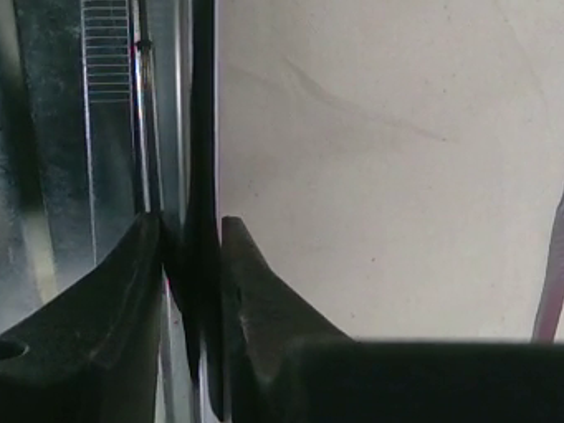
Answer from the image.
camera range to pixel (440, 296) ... 9 in
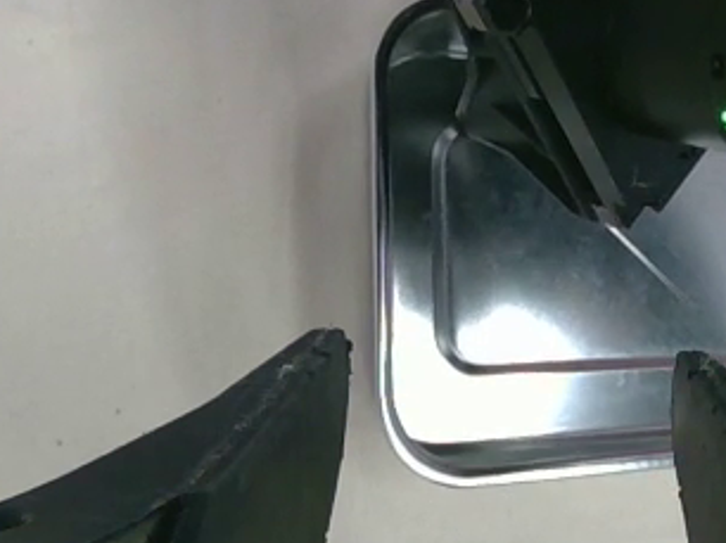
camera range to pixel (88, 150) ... 12 in
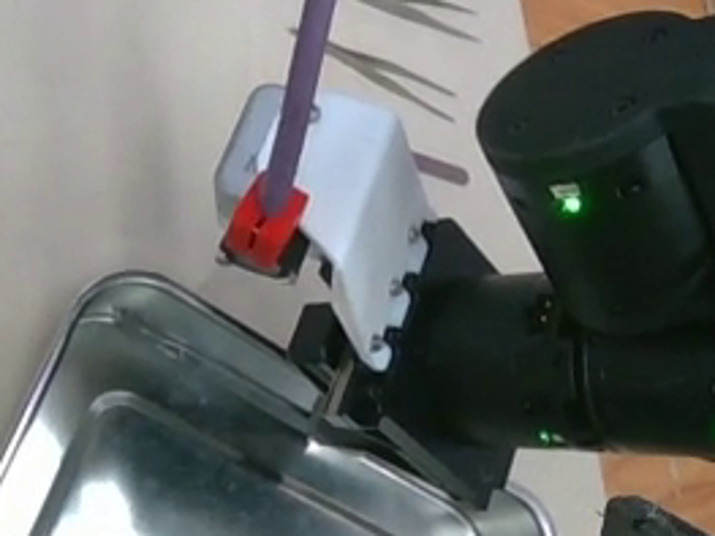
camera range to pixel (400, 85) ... 22 in
